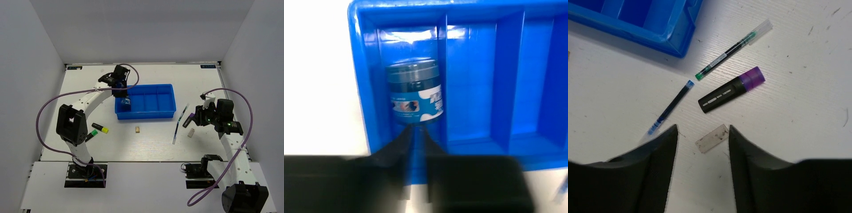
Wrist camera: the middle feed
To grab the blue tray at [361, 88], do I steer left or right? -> left
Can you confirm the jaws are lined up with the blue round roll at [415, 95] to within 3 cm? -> yep
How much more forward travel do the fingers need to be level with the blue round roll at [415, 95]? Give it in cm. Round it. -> 5 cm
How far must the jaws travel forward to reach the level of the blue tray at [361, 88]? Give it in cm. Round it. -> 4 cm
